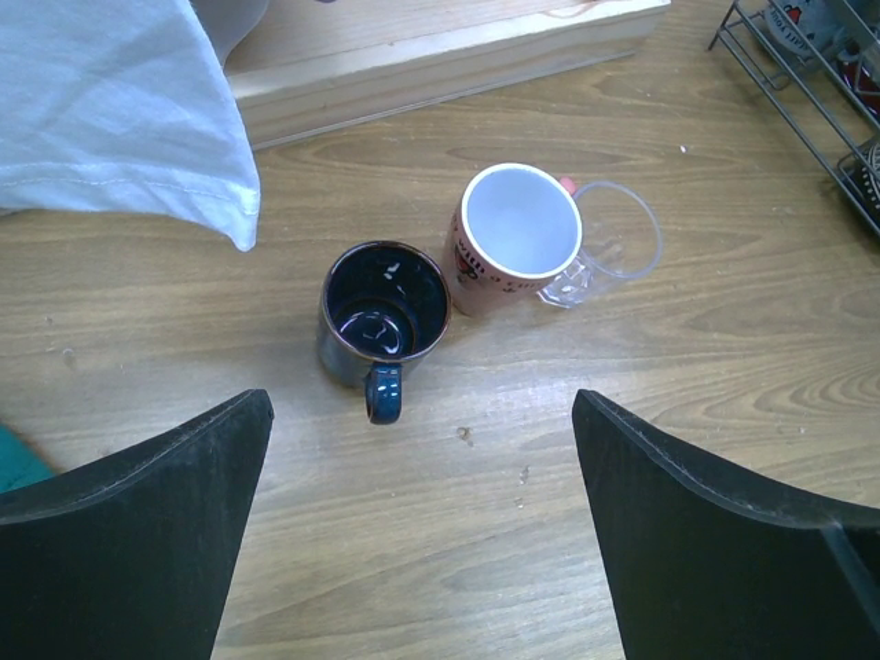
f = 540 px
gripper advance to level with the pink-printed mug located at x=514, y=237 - 7.0 inches
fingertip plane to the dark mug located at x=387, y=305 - 5.6 inches
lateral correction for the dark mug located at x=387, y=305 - left
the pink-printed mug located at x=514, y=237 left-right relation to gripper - right
